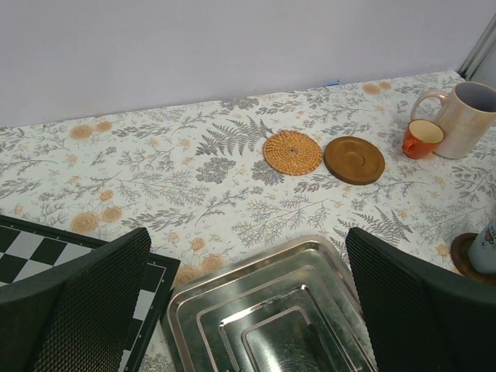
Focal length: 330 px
In an unaltered print of this photo, which half, left or right, should you tell a friend to check for the smooth brown coaster located at <354, 160>?
A: left B: right
Answer: B
If the beige mug located at <466, 116> were pushed to the left in the image, would it end up nearer the photo's centre?
A: no B: yes
Answer: B
If the image were mistakenly rotated a full 360 degrees, which side of centre would the beige mug located at <466, 116> land on, right or left?
A: left B: right
Answer: B
